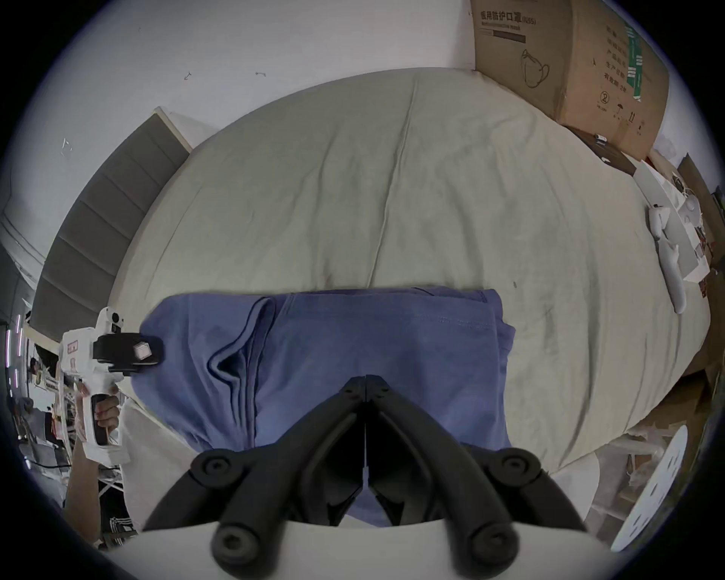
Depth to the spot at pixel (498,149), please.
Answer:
Approximately 232 mm
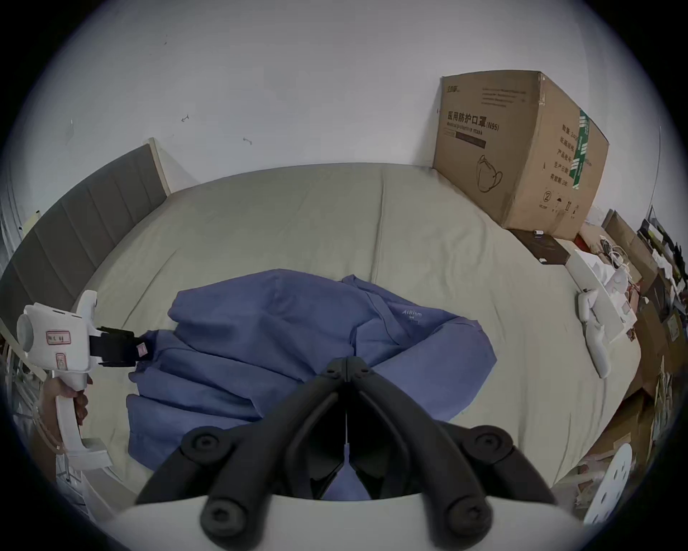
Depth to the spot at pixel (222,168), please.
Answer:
Approximately 842 mm
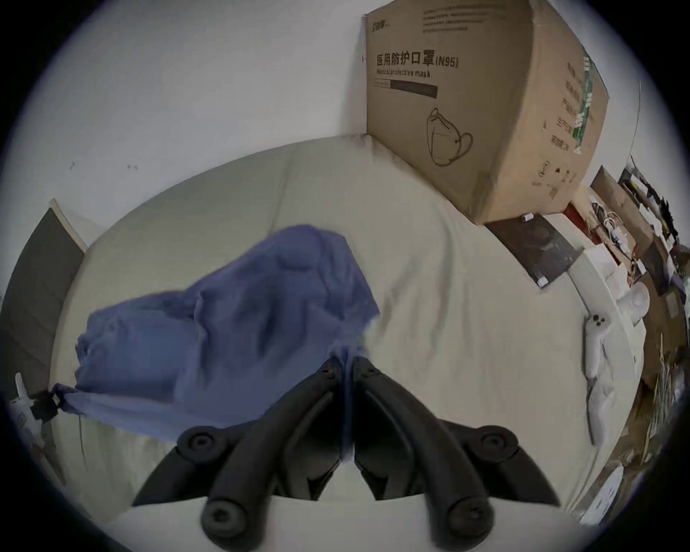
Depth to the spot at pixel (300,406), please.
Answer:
Approximately 63 mm
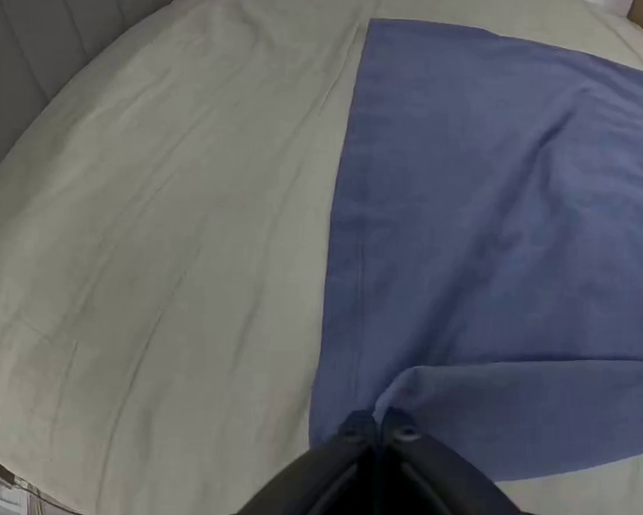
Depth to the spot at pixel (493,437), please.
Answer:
Approximately 128 mm
